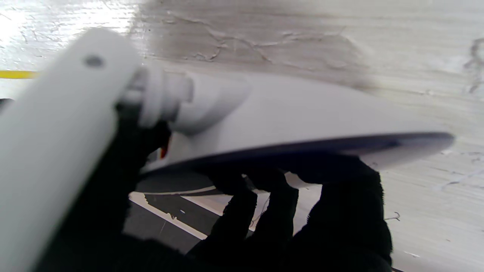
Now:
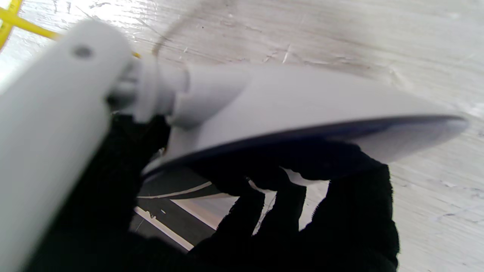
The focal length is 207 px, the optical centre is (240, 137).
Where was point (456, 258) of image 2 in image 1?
[473, 226]
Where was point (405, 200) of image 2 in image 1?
[402, 173]
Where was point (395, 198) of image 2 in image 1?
[391, 173]
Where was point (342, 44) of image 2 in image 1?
[284, 19]
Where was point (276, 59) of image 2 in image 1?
[227, 48]
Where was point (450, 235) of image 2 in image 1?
[460, 203]
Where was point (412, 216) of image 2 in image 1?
[413, 188]
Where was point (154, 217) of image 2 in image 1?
[175, 217]
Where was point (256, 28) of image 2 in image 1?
[196, 20]
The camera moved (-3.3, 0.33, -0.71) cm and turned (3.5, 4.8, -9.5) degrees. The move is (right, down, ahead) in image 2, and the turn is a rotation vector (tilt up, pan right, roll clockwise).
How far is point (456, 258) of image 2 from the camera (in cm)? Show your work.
In image 1: (473, 226)
Lens distortion: too large to triangulate
Depth by eye ~ 18.1 cm
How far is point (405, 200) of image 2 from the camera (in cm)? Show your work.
In image 1: (402, 173)
Lens distortion: small
Without the rotation = (402, 173) rotated by (-3.5, -4.8, 9.5) degrees = (369, 208)
Shift in x = 369 - 405 = -36 px
Pixels from centre = 369 - 240 = 129 px
Depth = (focal length * move right - pixels from centre * move ahead) / shift = (207 * (-3.3) - 129 * (-0.71)) / (-36) = (-683.1 - (-91.59)) / (-36) = -591.51 / (-36) = 16.4 cm
